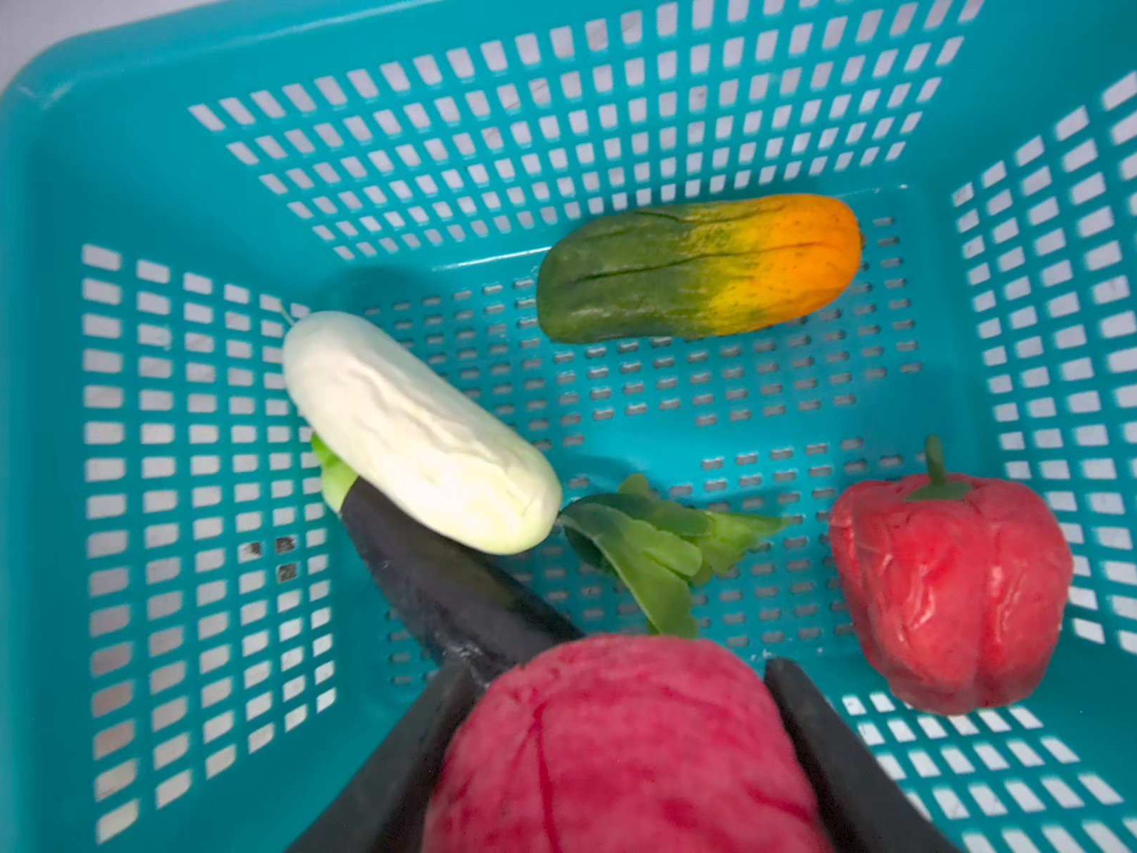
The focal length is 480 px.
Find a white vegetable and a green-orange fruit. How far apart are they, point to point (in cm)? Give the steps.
White vegetable: pixel (430, 448), depth ≈ 17.4 cm
Green-orange fruit: pixel (718, 268), depth ≈ 17.5 cm
Offset across the image ≈ 12.2 cm
Depth offset = 17.5 - 17.4 = 0.1 cm
Distance = √(offset across the image² + depth offset²) = √(12.2² + 0.1²) = 12.2 cm
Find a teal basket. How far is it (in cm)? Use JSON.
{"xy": [240, 164], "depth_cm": 16.9}
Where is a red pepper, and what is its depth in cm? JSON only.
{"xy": [951, 546], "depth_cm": 14.7}
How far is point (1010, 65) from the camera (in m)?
0.16
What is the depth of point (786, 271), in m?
0.17
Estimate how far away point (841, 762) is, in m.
0.07
